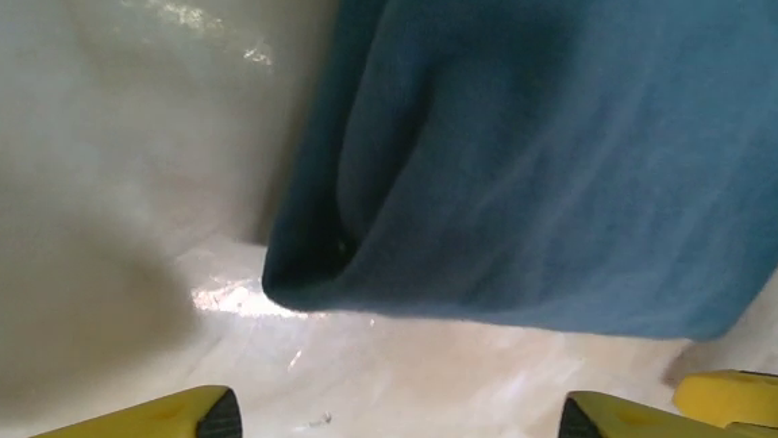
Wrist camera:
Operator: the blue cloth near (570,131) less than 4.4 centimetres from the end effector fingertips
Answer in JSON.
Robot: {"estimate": false}
